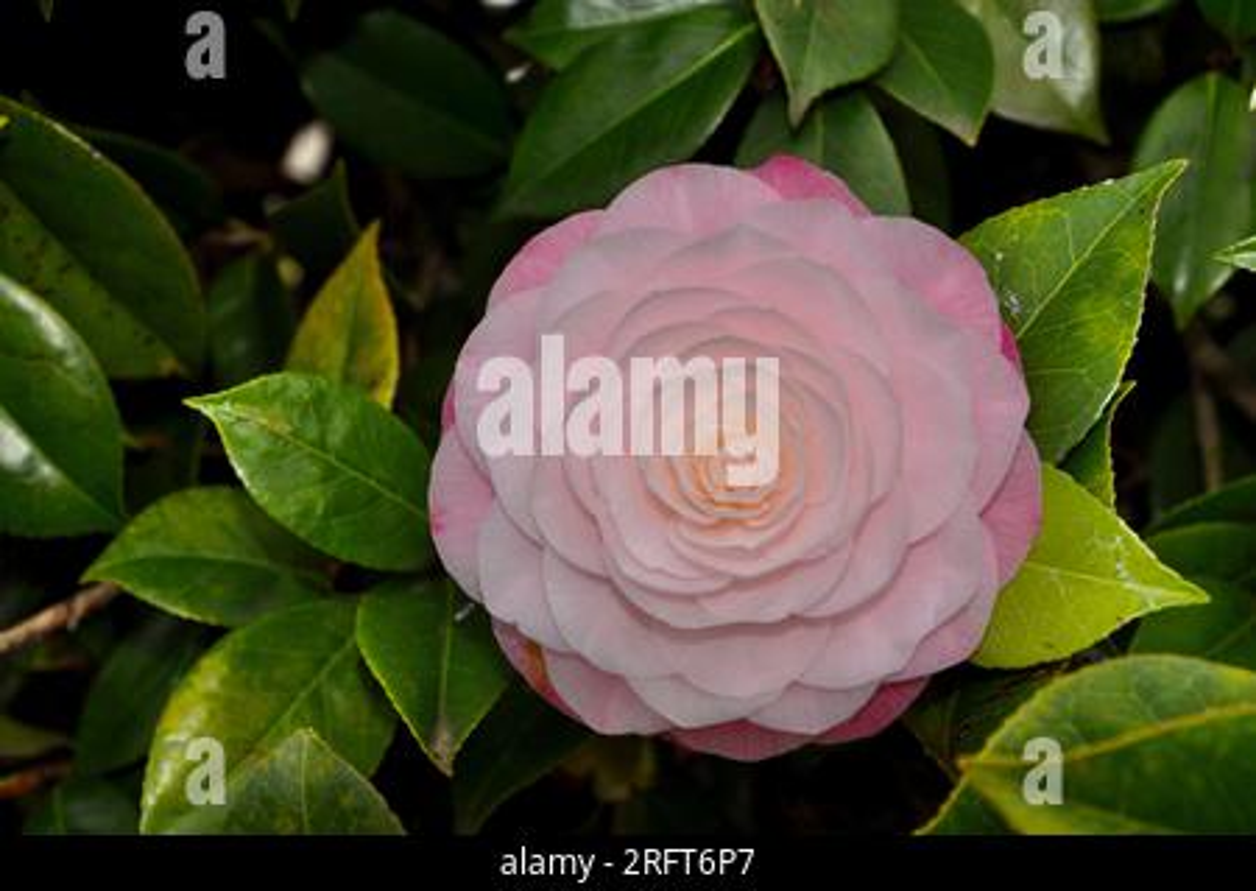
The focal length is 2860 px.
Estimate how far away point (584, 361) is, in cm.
41.5
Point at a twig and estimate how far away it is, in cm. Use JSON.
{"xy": [1207, 434], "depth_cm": 57.1}
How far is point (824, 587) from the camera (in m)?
0.412
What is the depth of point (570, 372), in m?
0.414
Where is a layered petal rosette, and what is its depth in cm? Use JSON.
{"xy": [771, 548], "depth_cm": 41.5}
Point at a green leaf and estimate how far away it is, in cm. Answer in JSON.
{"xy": [1073, 294], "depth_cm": 44.0}
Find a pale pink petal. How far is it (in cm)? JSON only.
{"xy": [905, 607], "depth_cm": 41.5}
